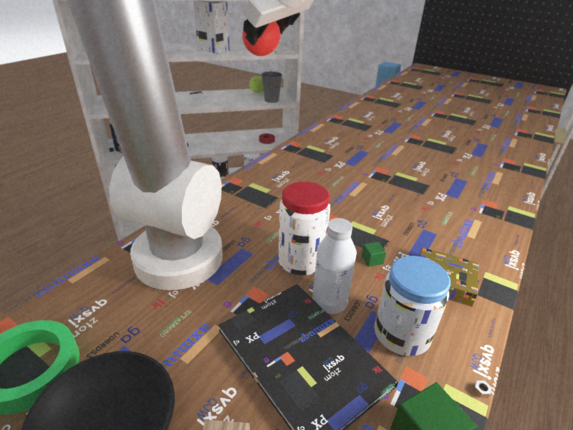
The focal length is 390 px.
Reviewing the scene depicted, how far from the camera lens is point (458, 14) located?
152.2 centimetres

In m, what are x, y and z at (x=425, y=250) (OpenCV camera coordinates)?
(0.217, 0.055, 0.614)

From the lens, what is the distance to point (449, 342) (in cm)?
50.4

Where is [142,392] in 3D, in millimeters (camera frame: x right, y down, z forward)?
(-156, 193, 427)

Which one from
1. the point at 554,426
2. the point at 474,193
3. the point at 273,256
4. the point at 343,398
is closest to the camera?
the point at 343,398

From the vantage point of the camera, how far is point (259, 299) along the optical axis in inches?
21.77

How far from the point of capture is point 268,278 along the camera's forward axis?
58.9 centimetres

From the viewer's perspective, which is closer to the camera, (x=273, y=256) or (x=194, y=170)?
(x=194, y=170)

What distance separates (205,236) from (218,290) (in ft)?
0.30

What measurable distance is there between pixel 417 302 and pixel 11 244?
1822 mm

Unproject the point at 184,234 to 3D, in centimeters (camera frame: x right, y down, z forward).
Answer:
(-13.3, 2.6, 51.1)

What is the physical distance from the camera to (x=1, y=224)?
5.877 ft

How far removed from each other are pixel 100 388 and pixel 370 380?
29.9 centimetres

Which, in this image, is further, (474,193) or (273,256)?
(474,193)

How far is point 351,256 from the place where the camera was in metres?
0.49

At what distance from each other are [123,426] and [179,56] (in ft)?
4.07

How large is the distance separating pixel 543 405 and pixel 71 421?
129.0 cm

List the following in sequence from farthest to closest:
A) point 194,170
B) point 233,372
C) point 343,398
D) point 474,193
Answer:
point 474,193 → point 194,170 → point 233,372 → point 343,398

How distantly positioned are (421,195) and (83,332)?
2.099 ft

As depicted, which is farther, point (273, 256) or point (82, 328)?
point (273, 256)

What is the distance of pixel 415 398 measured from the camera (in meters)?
0.39

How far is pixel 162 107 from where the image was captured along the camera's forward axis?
1.406 feet

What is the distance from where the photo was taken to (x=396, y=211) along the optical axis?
0.75 meters
